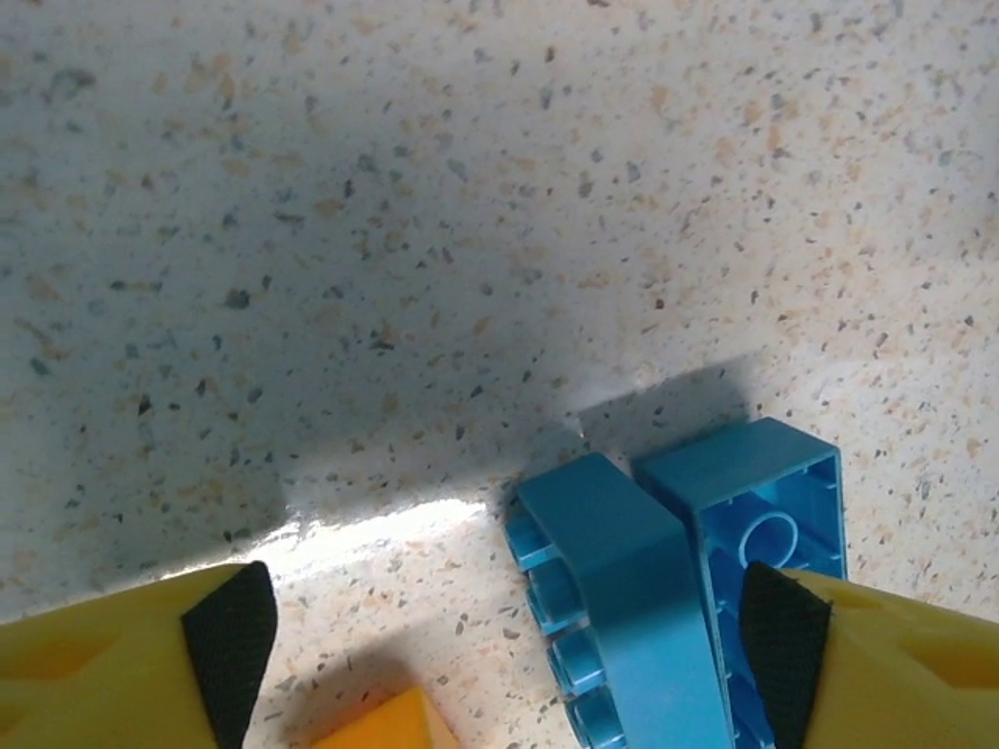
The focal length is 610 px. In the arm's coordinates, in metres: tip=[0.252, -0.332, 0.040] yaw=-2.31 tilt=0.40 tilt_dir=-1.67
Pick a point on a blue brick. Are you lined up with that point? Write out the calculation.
Blue brick: at (601, 553)
Where the gripper would land: (463, 516)
Gap right in the picture: about 0.015 m
Gap up in the picture: about 0.006 m (as if seen from straight overhead; perspective puts the point's pixel below the landing spot)
Picture right, in the arm's axes = (cos(yaw), sin(yaw)) = (cos(-2.31), sin(-2.31)) = (-0.674, -0.739)
Picture up, in the arm's axes = (-sin(yaw), cos(yaw)) = (0.739, -0.674)
Move = gap right * picture right + gap up * picture up = 0.015 * (-0.674, -0.739) + 0.006 * (0.739, -0.674) = (-0.006, -0.015) m
New position = tip + move = (0.252, -0.332) + (-0.006, -0.015) = (0.246, -0.347) m
Distance to move = sqrt((-0.006)^2 + (-0.015)^2) = 0.016 m
Lined up (within 0.02 m)? 0.016 < 0.02, so yes
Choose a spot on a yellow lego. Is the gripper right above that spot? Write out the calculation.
Yellow lego: at (408, 721)
Where the gripper would land: (463, 516)
Gap right in the picture: about -0.014 m
Gap up in the picture: about -0.037 m
Picture right, in the arm's axes = (cos(yaw), sin(yaw)) = (cos(-2.31), sin(-2.31)) = (-0.674, -0.739)
Picture up, in the arm's axes = (-sin(yaw), cos(yaw)) = (0.739, -0.674)
Move = gap right * picture right + gap up * picture up = -0.014 * (-0.674, -0.739) + (-0.037) * (0.739, -0.674) = (-0.018, 0.035) m
New position = tip + move = (0.252, -0.332) + (-0.018, 0.035) = (0.234, -0.297) m
Distance to move = sqrt((-0.018)^2 + 0.035^2) = 0.039 m
Lined up (within 0.02 m)? 0.039 >= 0.02, so no
